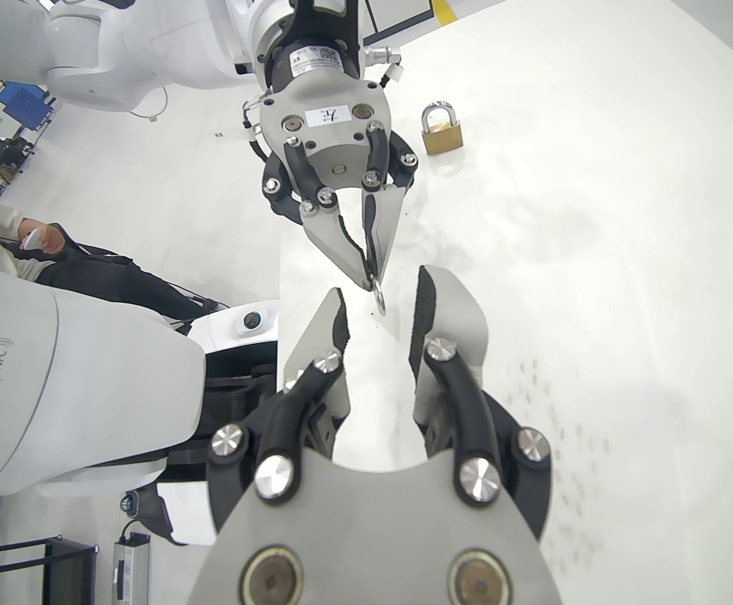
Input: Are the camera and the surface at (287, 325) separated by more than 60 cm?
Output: no
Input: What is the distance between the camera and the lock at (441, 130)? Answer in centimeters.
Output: 30.4
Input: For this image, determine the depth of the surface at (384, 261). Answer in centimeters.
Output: 14.2
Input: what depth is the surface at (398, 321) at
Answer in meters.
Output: 0.282
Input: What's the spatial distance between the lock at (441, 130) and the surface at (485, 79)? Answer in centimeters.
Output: 13.4
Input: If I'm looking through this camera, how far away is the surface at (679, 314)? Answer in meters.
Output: 0.195
